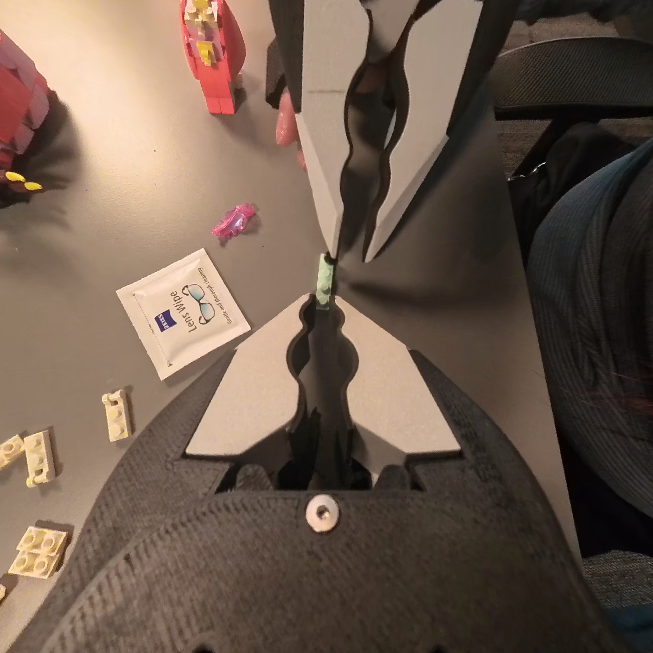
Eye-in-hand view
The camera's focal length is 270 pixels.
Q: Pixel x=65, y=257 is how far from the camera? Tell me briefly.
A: In this image, the depth of pixel x=65, y=257 is roughly 14.7 cm.
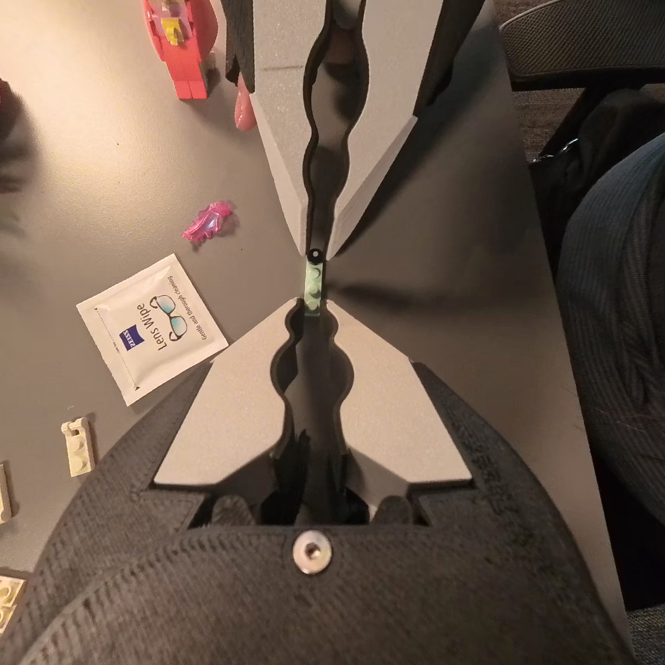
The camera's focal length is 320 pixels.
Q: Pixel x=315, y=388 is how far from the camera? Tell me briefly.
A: In this image, the depth of pixel x=315, y=388 is roughly 14.6 cm.
